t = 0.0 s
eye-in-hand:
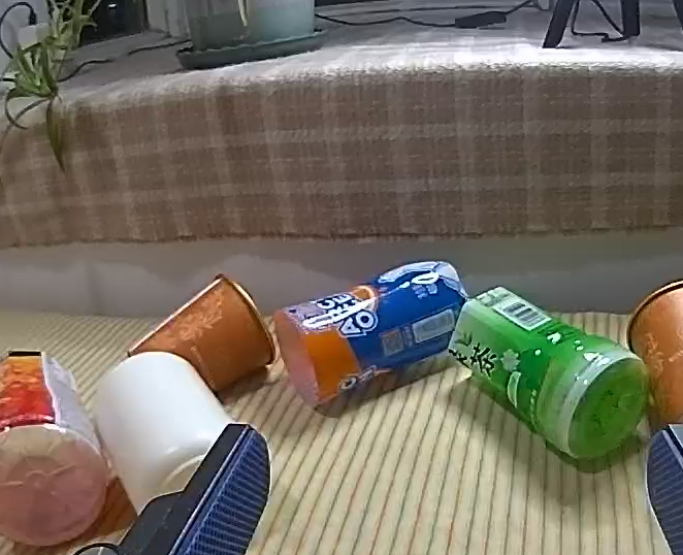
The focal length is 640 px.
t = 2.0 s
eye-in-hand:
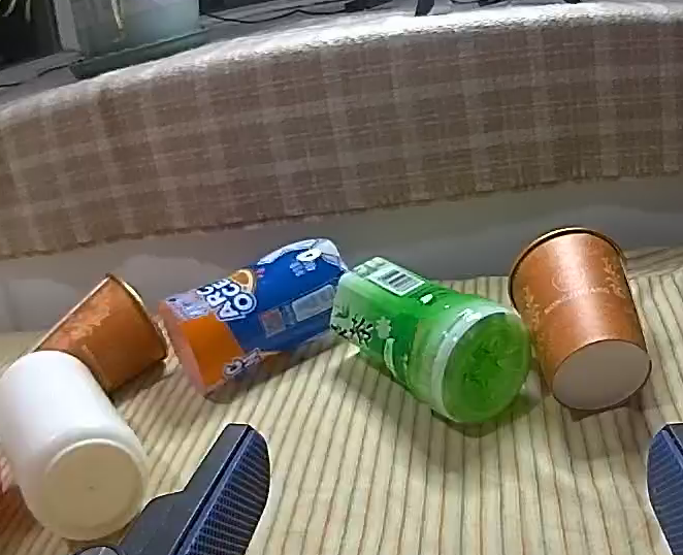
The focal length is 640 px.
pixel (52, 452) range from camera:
0.270m
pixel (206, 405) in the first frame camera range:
0.319m
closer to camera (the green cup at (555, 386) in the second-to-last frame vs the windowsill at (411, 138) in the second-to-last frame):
The green cup
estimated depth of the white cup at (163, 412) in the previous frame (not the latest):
0.306m
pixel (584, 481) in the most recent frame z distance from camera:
0.270m
